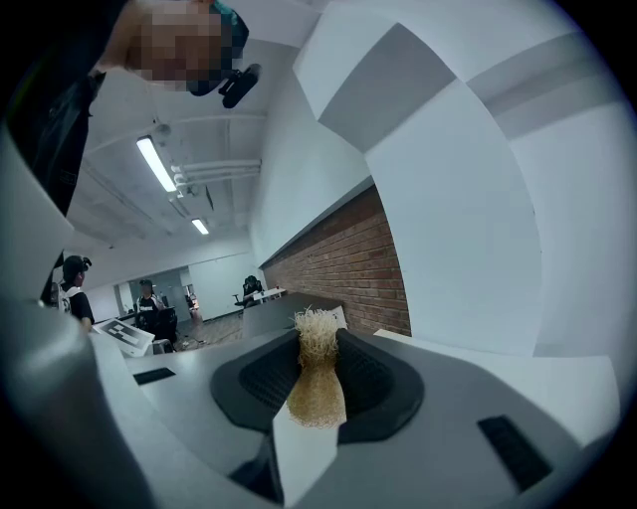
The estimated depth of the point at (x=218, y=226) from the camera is 166.2 in.
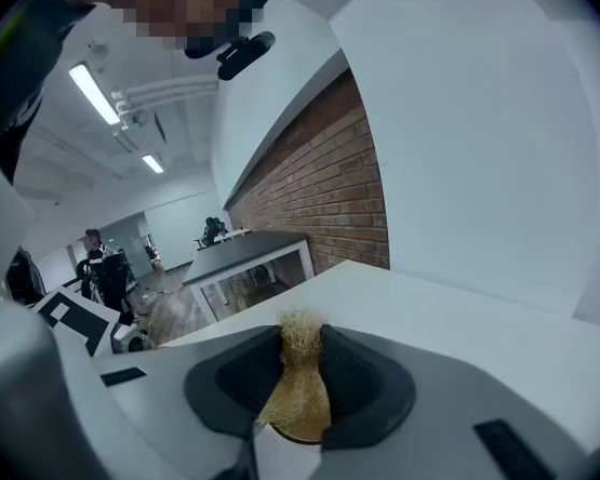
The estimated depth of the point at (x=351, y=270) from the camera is 16.6 in.
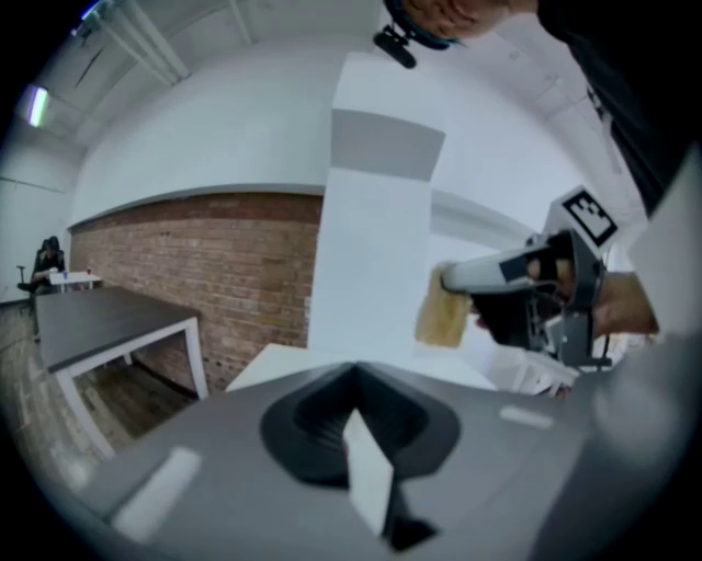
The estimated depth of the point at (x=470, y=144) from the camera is 23.8 in.
